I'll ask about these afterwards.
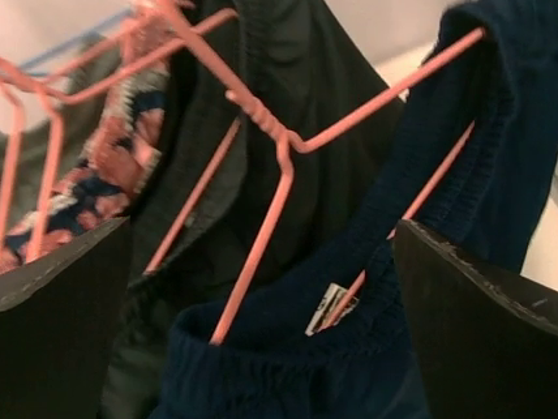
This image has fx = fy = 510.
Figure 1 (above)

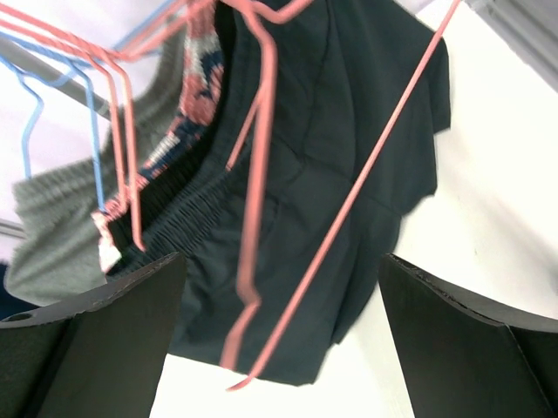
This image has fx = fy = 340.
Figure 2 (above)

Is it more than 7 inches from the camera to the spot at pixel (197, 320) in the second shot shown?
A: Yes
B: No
A
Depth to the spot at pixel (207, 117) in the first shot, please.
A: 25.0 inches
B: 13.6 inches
B
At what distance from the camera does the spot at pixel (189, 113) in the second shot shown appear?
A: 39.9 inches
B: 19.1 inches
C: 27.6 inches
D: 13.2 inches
D
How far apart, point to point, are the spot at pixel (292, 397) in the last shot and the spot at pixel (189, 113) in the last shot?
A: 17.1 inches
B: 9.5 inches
A
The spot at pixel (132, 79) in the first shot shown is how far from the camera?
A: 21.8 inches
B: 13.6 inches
B
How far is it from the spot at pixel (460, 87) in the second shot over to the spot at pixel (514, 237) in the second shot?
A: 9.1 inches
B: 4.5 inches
A
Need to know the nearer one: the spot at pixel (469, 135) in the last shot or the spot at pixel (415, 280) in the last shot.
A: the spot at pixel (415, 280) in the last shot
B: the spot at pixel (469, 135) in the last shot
A
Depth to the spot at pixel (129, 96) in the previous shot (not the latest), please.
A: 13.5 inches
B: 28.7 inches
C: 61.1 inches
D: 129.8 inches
A
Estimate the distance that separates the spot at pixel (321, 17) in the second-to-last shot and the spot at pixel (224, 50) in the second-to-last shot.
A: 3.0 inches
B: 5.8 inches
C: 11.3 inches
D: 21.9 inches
A
